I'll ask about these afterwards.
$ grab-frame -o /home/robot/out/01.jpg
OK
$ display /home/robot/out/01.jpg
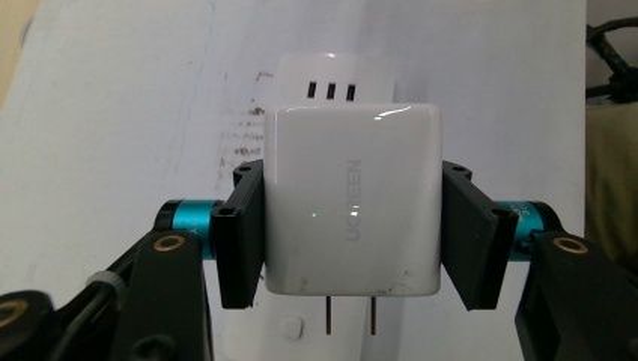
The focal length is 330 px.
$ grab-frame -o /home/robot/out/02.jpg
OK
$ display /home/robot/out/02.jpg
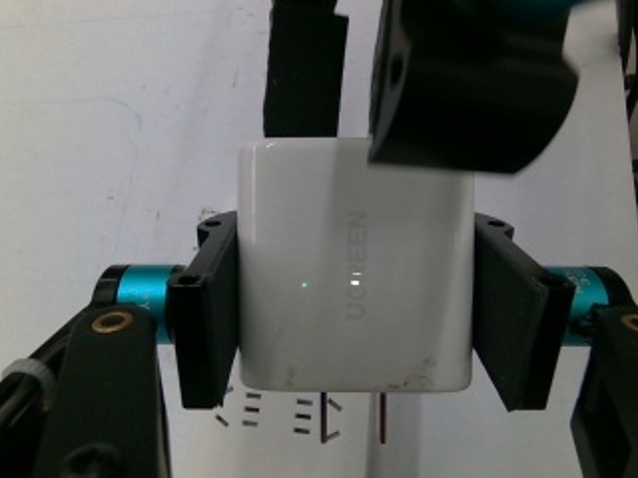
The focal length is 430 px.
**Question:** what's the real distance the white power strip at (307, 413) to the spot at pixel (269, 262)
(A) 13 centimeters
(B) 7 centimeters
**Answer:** (A) 13 centimeters

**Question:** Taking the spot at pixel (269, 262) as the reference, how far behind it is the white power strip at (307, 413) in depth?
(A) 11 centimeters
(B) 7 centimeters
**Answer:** (A) 11 centimeters

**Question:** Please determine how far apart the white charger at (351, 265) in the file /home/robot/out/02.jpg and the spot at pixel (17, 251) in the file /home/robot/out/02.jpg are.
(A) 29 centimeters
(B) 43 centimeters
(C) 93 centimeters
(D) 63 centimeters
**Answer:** (A) 29 centimeters

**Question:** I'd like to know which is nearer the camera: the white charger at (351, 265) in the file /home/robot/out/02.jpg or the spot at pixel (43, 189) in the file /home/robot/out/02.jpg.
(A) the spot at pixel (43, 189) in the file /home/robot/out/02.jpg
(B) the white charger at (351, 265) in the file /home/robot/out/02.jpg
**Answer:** (B) the white charger at (351, 265) in the file /home/robot/out/02.jpg

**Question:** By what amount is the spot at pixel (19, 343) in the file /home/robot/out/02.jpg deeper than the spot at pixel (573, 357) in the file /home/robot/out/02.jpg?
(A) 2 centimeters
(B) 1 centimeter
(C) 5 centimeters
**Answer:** (C) 5 centimeters

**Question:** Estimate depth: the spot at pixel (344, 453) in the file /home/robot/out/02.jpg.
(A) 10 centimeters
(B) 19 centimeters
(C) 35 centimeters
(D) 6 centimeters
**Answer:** (B) 19 centimeters

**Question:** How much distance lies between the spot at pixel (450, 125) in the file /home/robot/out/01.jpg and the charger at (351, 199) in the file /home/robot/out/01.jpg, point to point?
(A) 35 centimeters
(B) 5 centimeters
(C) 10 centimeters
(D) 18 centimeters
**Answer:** (D) 18 centimeters

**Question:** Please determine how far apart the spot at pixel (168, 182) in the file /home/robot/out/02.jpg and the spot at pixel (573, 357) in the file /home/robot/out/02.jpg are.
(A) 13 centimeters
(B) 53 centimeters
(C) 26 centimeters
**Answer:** (C) 26 centimeters

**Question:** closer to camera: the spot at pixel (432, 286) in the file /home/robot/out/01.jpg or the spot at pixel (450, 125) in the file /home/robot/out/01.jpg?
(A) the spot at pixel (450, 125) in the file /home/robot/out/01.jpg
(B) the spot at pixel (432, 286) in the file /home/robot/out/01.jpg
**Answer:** (B) the spot at pixel (432, 286) in the file /home/robot/out/01.jpg

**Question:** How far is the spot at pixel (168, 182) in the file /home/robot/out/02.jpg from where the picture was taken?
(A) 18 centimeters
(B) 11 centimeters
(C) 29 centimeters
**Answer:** (C) 29 centimeters

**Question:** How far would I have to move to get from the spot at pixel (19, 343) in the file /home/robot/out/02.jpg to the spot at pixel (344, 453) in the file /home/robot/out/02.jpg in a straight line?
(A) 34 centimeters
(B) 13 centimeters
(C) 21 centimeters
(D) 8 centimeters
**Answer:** (C) 21 centimeters

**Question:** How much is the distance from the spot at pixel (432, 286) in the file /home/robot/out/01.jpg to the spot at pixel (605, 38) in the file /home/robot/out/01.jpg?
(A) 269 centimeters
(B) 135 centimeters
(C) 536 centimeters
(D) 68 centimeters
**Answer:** (B) 135 centimeters

